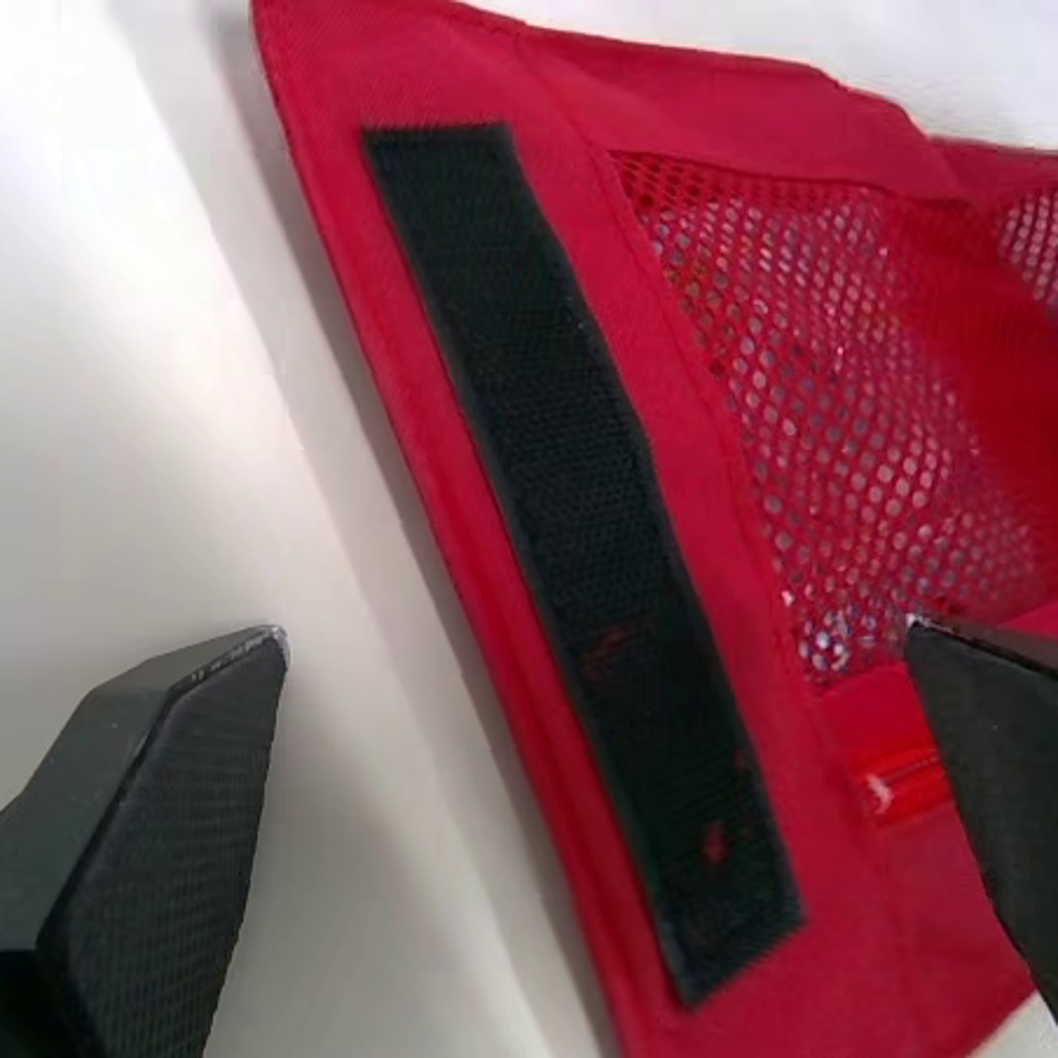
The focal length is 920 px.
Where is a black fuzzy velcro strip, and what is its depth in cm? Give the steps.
Pixel: (584, 562)
Edge pixels: (442, 130), (750, 960)
Size in pixels = sqrt((750 - 442)^2 + (960 - 130)^2) = 885 px
Actual size ≈ 10.9 cm
Depth = focal length * actual size / size in pixels = 920 * 10.9 / 885 = 11.3 cm
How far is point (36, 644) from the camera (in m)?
0.088
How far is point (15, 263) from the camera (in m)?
0.098
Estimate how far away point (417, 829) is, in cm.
9.9
